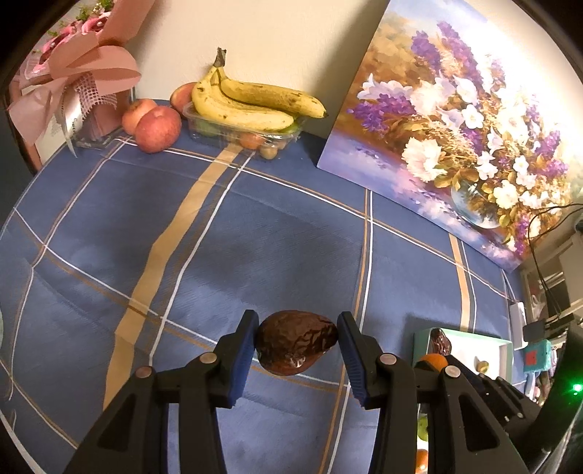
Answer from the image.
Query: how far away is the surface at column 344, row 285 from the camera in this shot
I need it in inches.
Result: Around 10.0 inches
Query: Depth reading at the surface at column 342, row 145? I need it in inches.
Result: Around 11.9 inches
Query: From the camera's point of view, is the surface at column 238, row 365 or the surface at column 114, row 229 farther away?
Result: The surface at column 114, row 229
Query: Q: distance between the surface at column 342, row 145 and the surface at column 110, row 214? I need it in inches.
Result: Around 13.5 inches
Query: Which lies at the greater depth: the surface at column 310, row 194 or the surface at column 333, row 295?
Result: The surface at column 310, row 194
